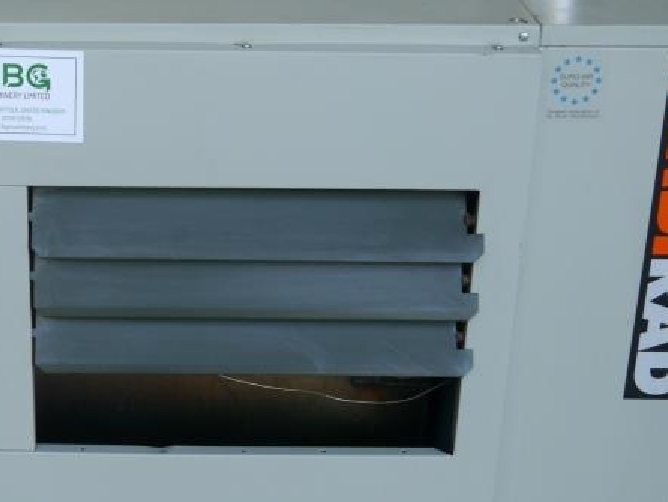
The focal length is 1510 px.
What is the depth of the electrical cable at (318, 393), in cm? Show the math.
Edges: (220, 380), (442, 388)
True size ~ 28.6 cm
Size in pixels = sqrt((442 - 220)**2 + (388 - 380)**2) = 222 px
Distance = focal length * true size / size in pixels = 1510 * 28.6 / 222 = 194.5 cm
